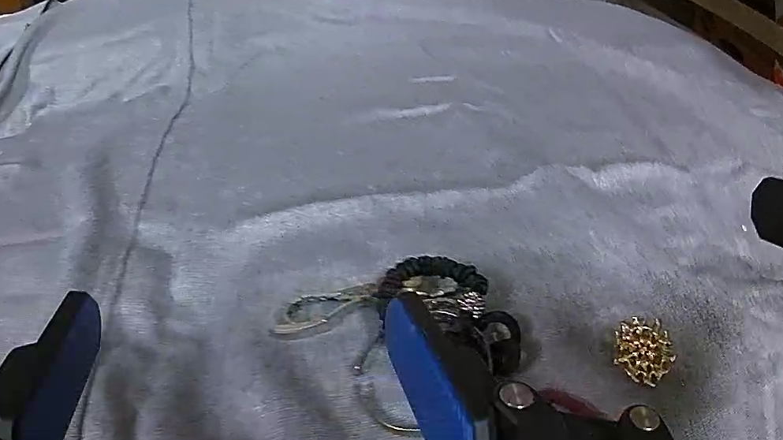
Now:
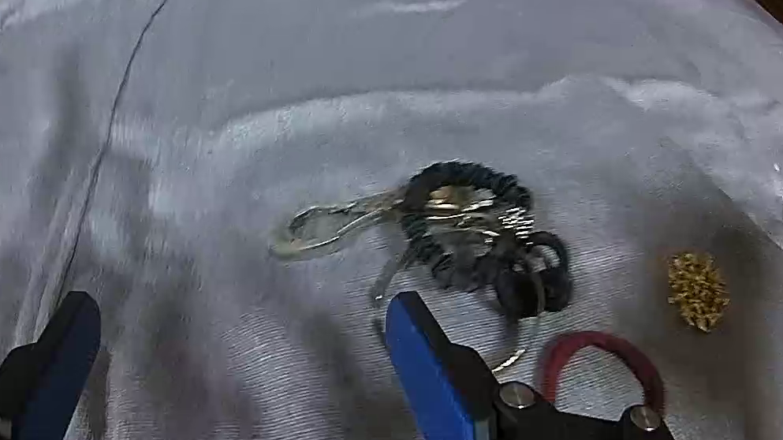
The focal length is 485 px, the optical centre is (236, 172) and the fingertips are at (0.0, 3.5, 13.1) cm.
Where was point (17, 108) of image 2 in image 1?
[53, 201]
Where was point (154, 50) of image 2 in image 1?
[175, 151]
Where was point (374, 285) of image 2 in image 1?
[355, 358]
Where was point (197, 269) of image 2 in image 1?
[211, 345]
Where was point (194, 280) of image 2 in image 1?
[208, 353]
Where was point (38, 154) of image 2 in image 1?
[74, 245]
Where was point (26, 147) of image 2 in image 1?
[63, 238]
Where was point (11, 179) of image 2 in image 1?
[51, 265]
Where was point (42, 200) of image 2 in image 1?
[80, 285]
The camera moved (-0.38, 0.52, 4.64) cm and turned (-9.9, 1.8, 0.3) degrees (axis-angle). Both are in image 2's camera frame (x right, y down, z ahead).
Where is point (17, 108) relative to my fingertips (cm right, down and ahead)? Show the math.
Same point in image 1: (53, 201)
Lens distortion: too large to triangulate
Depth ≈ 31.3 cm
Right of the camera ≈ -15.3 cm
Down from the camera ≈ -4.5 cm
Offset = (right, down, depth) − fingertips = (-15.3, -4.5, 31.3) − (0.0, 3.5, 13.1) = (-15.3, -8.0, 18.2) cm
Would the fingertips close on that exact spot? no
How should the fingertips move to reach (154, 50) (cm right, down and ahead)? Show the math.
Same point in image 1: (175, 151)
Lens distortion: too large to triangulate
Depth ≈ 34.8 cm
Right of the camera ≈ -6.1 cm
Down from the camera ≈ -9.1 cm
Offset = (right, down, depth) − fingertips = (-6.1, -9.1, 34.8) − (0.0, 3.5, 13.1) = (-6.1, -12.6, 21.7) cm
Would the fingertips close on that exact spot? no
